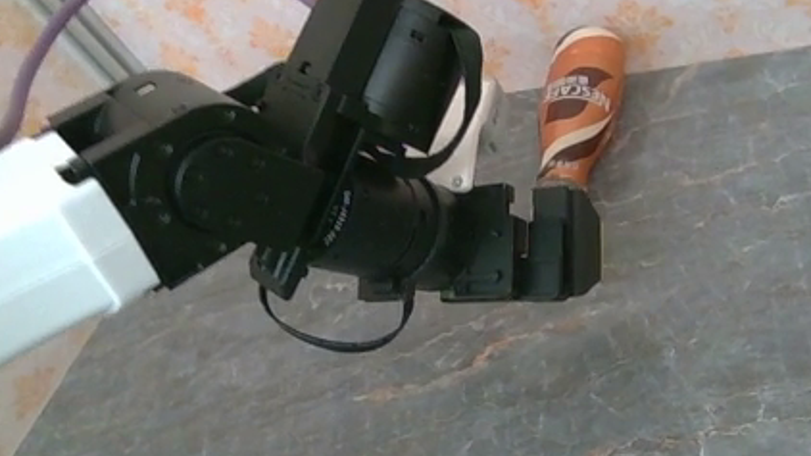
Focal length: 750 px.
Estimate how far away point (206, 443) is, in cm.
57.1
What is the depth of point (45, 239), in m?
0.246
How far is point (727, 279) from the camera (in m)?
0.458
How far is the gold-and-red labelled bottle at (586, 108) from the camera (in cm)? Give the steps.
Physical size ~ 5.8 cm
Edge pixels: (541, 97), (618, 116)
Size in pixels = sqrt((618 - 541)**2 + (116 - 97)**2) = 79 px
Depth = focal length * physical size / size in pixels = 750 * 5.8 / 79 = 55.1 cm
